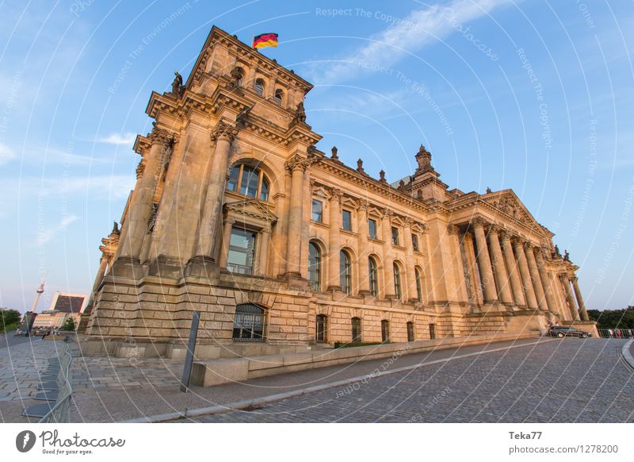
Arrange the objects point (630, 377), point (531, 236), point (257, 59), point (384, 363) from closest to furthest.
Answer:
point (630, 377) < point (384, 363) < point (257, 59) < point (531, 236)

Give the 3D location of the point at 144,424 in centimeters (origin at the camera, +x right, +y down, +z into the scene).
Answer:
(-251, 281, 418)

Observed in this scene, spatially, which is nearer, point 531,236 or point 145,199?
point 145,199

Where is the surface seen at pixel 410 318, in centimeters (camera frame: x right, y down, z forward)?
(901, 847, 2773)

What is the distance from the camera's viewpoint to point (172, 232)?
1636 centimetres

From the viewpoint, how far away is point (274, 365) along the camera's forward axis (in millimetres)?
9961

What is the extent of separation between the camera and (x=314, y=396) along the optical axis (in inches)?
276

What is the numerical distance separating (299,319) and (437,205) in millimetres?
24173

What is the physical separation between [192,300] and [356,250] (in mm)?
15681

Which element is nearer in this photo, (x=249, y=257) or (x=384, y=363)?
(x=384, y=363)

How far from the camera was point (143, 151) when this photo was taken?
22391 millimetres

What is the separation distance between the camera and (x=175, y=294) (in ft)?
50.0

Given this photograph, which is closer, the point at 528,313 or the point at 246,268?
the point at 246,268

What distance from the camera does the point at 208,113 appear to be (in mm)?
19328

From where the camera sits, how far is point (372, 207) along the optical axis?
97.3 feet

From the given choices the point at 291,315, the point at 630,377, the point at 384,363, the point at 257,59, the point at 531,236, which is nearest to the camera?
the point at 630,377

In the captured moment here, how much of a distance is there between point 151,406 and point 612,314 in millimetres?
102211

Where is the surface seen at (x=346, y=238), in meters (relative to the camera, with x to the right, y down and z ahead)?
(2.73, 0.69, 26.38)

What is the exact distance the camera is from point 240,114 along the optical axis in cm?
1941

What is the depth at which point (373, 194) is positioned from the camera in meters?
30.1

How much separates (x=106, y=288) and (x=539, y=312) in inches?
1401

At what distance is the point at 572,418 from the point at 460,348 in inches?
513

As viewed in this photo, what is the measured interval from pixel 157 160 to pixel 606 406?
21730 mm
